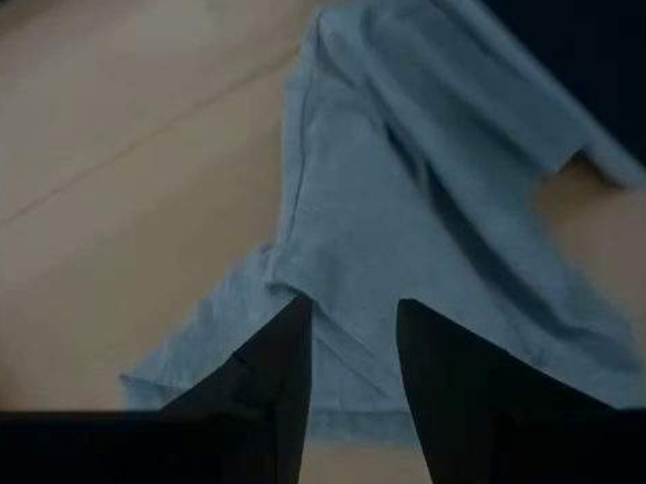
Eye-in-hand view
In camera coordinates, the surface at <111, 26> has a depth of 20.9 cm.
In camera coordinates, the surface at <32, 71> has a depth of 20.7 cm.
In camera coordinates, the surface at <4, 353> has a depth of 18.7 cm.
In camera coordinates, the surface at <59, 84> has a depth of 20.5 cm.
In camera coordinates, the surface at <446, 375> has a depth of 7.6 cm.
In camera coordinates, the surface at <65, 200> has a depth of 19.7 cm.
